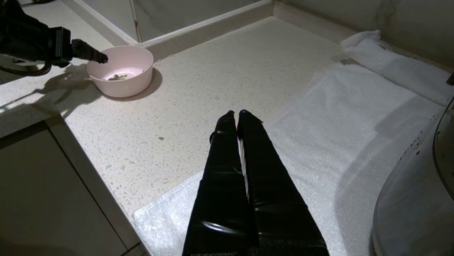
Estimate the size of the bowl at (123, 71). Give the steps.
Actual size ~ 11.9 cm
Edges: (86, 71), (151, 71)
Apparent size = 151 - 86 = 65 px
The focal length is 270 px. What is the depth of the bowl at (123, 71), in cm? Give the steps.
Distance from the camera = focal length * actual size / apparent size = 270 * 11.9 / 65 = 49.4 cm
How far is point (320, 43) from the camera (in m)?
0.618
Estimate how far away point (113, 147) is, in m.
0.401
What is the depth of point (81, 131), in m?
0.424
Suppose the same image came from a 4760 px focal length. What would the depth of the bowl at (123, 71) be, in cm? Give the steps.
Distance from the camera = focal length * actual size / apparent size = 4760 * 11.9 / 65 = 871.4 cm
